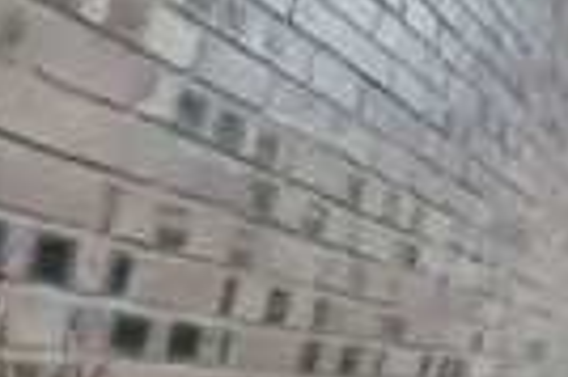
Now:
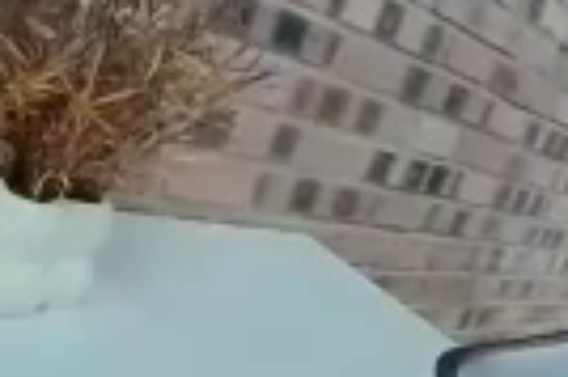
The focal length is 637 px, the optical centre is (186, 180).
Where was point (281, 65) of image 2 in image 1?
[180, 372]
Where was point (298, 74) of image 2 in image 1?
[197, 376]
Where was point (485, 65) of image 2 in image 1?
[372, 320]
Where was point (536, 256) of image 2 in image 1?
out of view
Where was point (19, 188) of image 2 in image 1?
out of view
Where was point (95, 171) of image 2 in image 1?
out of view
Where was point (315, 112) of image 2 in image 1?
out of view
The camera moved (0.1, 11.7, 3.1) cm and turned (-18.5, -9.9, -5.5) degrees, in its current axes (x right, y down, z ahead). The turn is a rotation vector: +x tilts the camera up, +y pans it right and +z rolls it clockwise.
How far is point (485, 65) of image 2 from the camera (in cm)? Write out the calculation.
Same point in image 1: (372, 320)
Lens distortion: too large to triangulate
Depth ≈ 87.9 cm
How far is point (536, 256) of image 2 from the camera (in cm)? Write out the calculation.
Same point in image 1: out of view, so can't triangulate
Depth ≈ 123.0 cm
